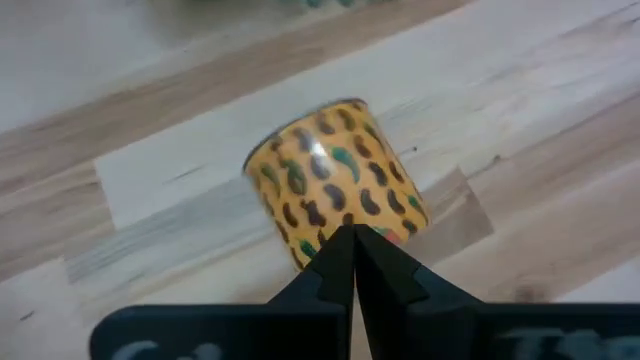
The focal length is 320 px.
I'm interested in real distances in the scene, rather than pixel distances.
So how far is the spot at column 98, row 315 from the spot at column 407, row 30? My estimate is 238 mm.
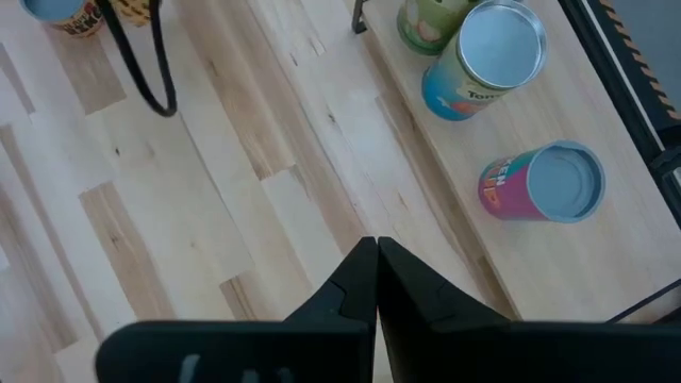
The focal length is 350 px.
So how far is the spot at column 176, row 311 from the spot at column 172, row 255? My estimate is 58 mm.
